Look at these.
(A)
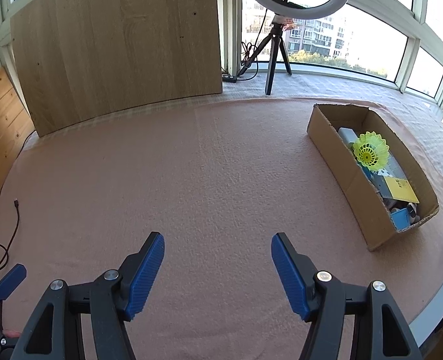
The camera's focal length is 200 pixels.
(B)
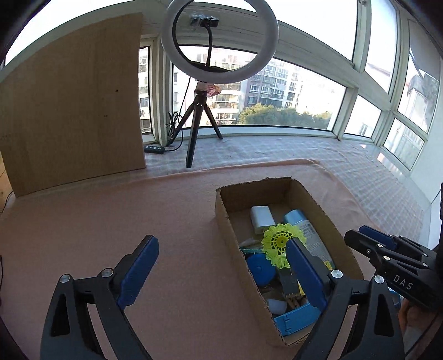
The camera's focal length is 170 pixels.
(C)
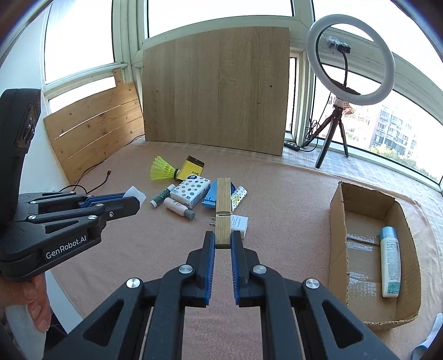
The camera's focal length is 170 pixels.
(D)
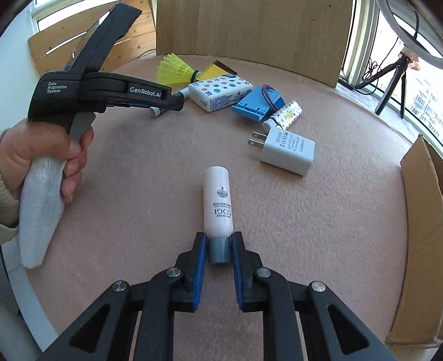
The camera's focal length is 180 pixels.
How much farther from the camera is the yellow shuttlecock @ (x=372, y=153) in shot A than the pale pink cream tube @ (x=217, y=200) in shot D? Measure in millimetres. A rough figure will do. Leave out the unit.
136

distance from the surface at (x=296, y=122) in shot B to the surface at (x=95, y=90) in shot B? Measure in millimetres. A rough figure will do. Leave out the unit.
756

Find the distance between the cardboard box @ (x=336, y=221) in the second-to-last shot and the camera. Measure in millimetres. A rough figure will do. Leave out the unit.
239

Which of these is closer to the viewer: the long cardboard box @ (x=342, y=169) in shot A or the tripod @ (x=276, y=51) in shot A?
long cardboard box

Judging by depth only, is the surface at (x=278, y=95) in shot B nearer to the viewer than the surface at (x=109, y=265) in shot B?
No

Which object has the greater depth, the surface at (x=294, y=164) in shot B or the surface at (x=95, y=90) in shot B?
surface at (x=294, y=164) in shot B

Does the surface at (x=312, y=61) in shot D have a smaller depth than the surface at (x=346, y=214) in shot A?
No

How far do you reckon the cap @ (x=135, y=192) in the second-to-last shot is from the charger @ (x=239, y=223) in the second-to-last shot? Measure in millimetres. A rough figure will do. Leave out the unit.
168

